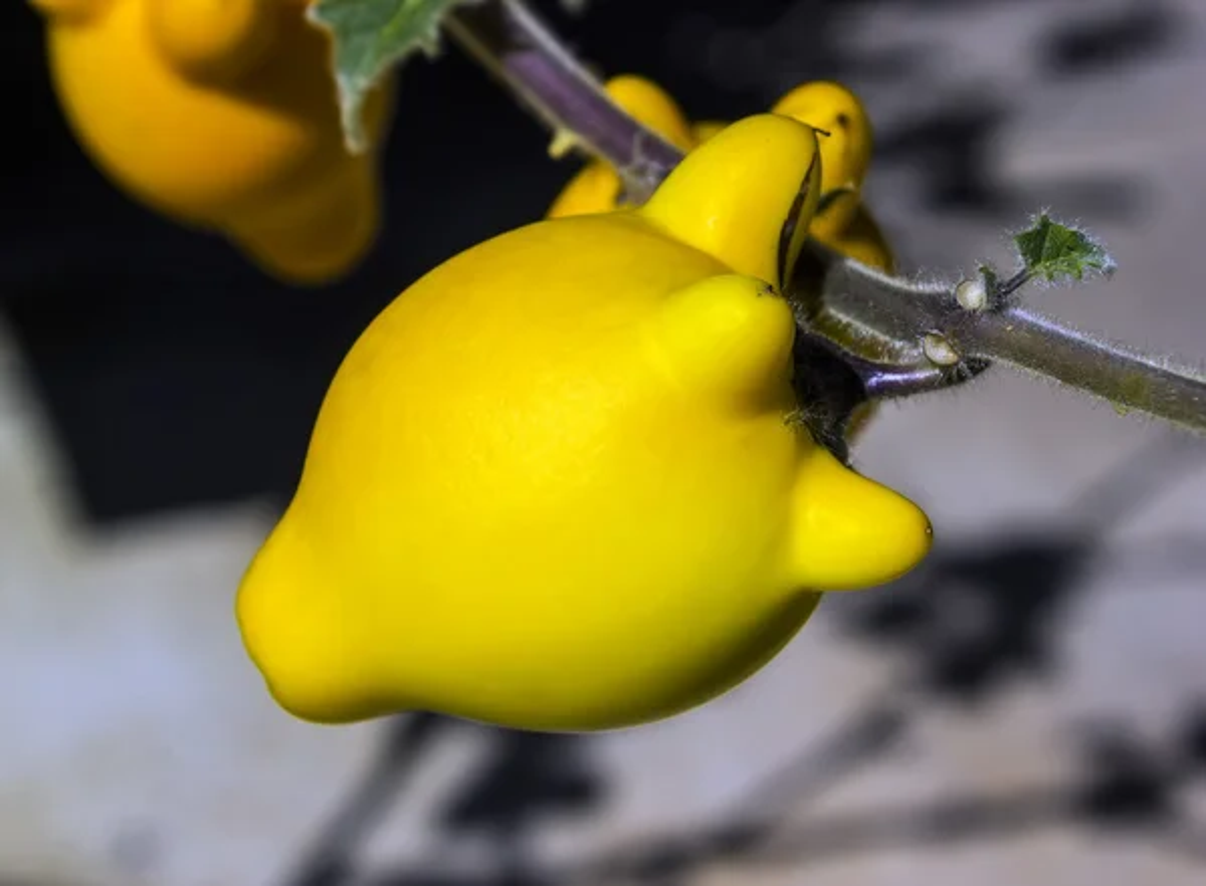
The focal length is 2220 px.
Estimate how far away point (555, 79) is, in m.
0.237
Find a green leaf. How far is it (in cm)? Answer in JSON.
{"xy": [1060, 252], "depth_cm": 19.4}
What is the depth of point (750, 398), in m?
0.192
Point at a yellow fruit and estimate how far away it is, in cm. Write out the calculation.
Location: (575, 471)
Edge pixels: (280, 700), (817, 193)
Apparent span = sqrt((817 - 280)^2 + (700 - 193)^2) = 739 px
True span: about 6.4 cm
Depth = focal length * true span / apparent span = 2220 * 6.4 / 739 = 19.2 cm
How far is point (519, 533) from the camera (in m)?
0.188
